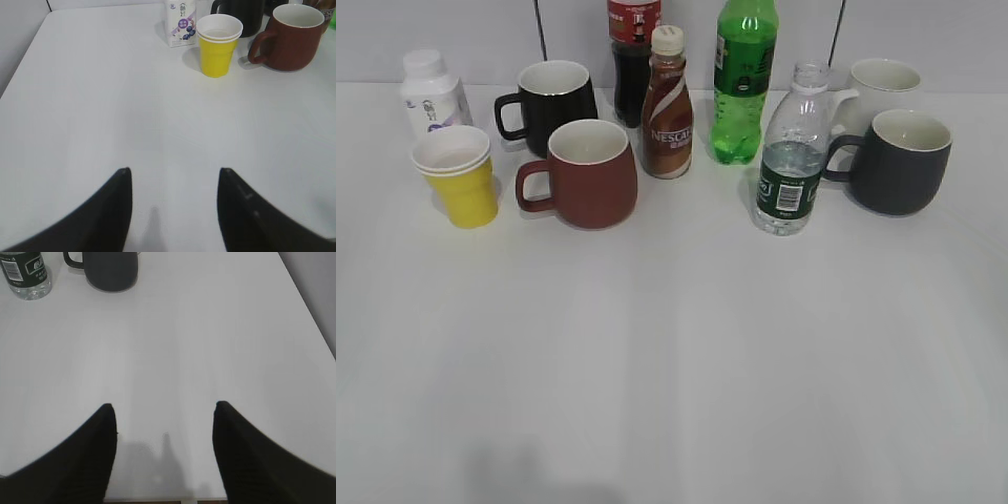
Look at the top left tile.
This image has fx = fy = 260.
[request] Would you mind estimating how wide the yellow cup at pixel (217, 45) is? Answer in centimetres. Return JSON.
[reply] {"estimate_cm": 5.7}
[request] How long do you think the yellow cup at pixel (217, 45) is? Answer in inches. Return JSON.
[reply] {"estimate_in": 4.0}
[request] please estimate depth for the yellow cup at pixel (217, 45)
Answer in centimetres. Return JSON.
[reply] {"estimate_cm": 39.0}
